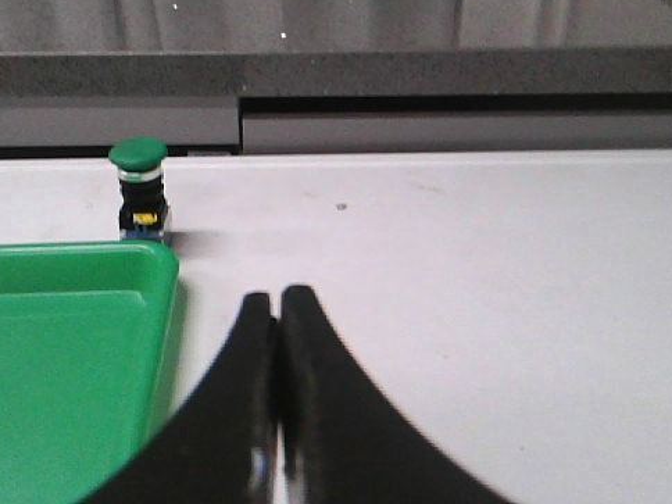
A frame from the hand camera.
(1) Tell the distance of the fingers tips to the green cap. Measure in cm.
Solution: approx 33.7 centimetres
